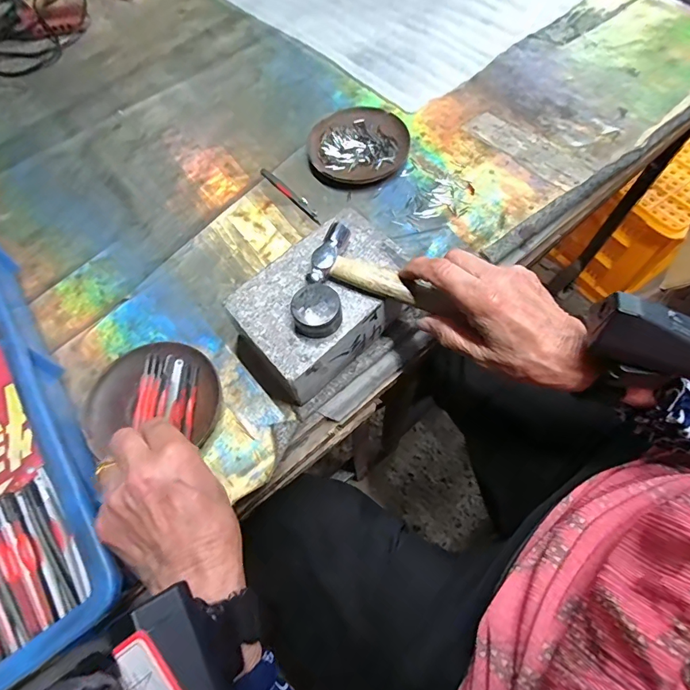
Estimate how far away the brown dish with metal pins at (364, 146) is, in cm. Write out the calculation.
Opposite edges: (306, 144), (410, 144)
Physical size across the view ≈ 12.0 cm
Size in pixels = 410 − 306 = 104 px
Focal length ≈ 420 px
Distance from the camera = focal length × physical size ÷ size in pixels = 420 × 12.0 ÷ 104 = 48.5 cm
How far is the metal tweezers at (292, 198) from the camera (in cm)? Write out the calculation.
Opposite edges: (260, 169), (320, 222)
Physical size across the view ≈ 8.9 cm
Size in pixels = √((320 − 260)² + (222 − 169)²) = 80 px
Distance from the camera = focal length × physical size ÷ size in pixels = 420 × 8.9 ÷ 80 = 46.7 cm
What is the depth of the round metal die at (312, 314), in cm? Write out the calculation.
Opposite edges: (316, 282), (316, 338)
Physical size across the view ≈ 4.4 cm
Size in pixels = 338 − 282 = 56 px
Distance from the camera = focal length × physical size ÷ size in pixels = 420 × 4.4 ÷ 56 = 33.0 cm
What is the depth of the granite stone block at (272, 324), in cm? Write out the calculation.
Opposite edges: (247, 369), (397, 245)
Physical size across the view ≈ 17.2 cm
Size in pixels = √((397 − 247)² + (369 − 245)²) = 195 px
Distance from the camera = focal length × physical size ÷ size in pixels = 420 × 17.2 ÷ 195 = 37.0 cm
